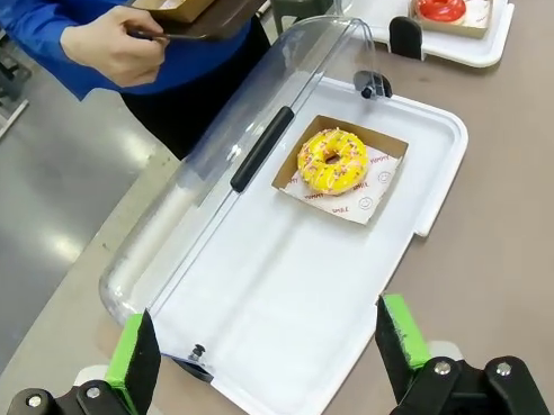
### Estimate how far pixel (x=24, y=100) lies from pixel (x=284, y=244) in the physical scene.
1. 3068 mm 2. 5790 mm
1. 3068 mm

### Estimate how far pixel (x=81, y=34) lies from pixel (x=365, y=14) in the physical scene.
1. 700 mm 2. 492 mm 3. 345 mm
2. 492 mm

### Estimate how far pixel (x=502, y=8) lies from pixel (x=0, y=233) in the physical scene.
1. 1665 mm 2. 1049 mm 3. 2644 mm 4. 4197 mm
3. 2644 mm

### Okay, pixel (x=502, y=8) versus pixel (x=462, y=337): which one's closer to the camera?
1. pixel (x=502, y=8) 2. pixel (x=462, y=337)
2. pixel (x=462, y=337)

### I want to know how far pixel (x=0, y=233) is from the camera.
1. 1265 mm 2. 2102 mm 3. 761 mm
2. 2102 mm

### Tell me the distance between the camera and pixel (x=24, y=100).
1. 2692 mm 2. 1293 mm
1. 2692 mm

